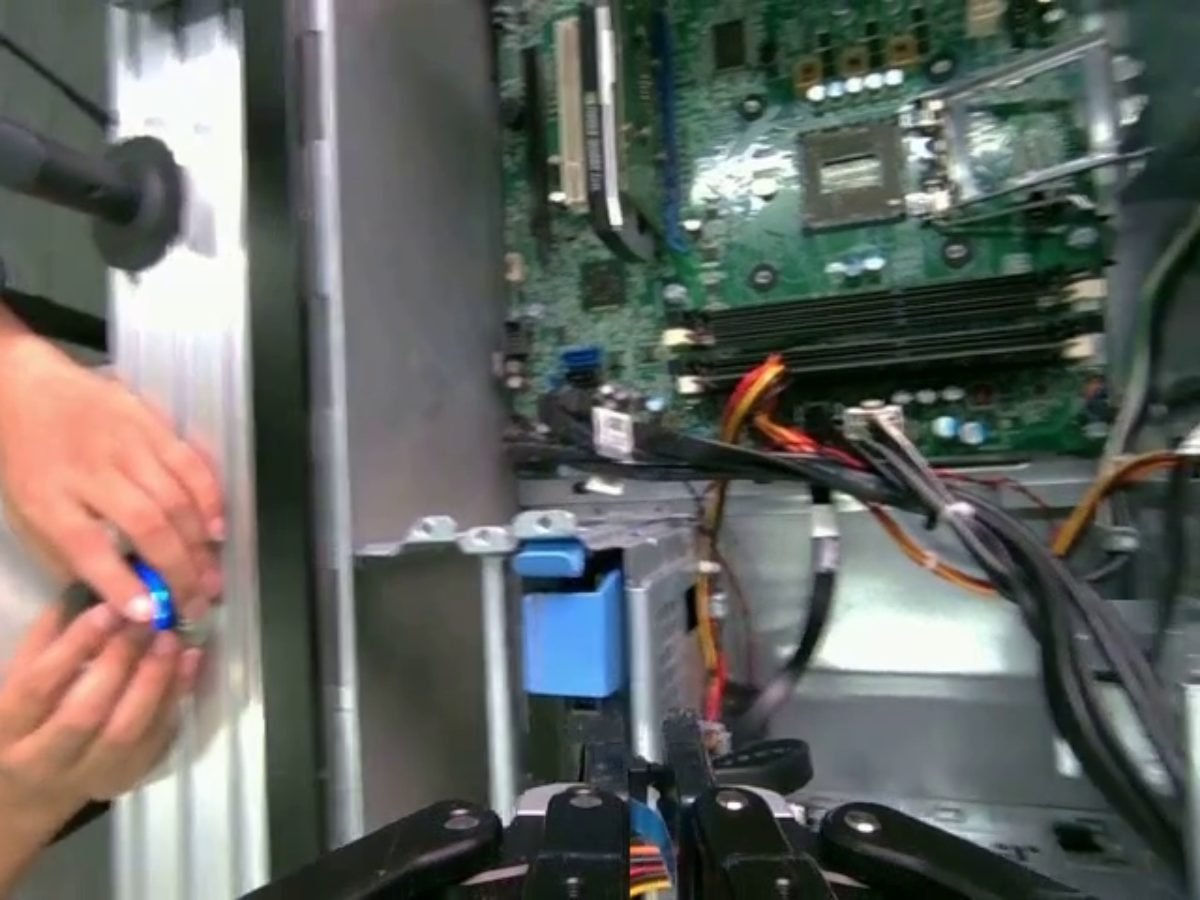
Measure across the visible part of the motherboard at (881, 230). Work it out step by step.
True span ≈ 24.9 cm
Edges: (507, 230), (1109, 230)
Span in pixels = 1109 − 507 = 602 px
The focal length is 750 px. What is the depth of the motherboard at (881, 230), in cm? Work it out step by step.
Distance from the camera = focal length × true span ÷ span in pixels = 750 × 24.9 ÷ 602 = 31.0 cm
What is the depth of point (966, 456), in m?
0.286
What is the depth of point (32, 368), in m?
0.437
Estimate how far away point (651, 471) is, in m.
0.265
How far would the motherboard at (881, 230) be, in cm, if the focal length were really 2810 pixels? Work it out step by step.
Distance from the camera = focal length × true span ÷ span in pixels = 2810 × 24.9 ÷ 602 = 116.2 cm
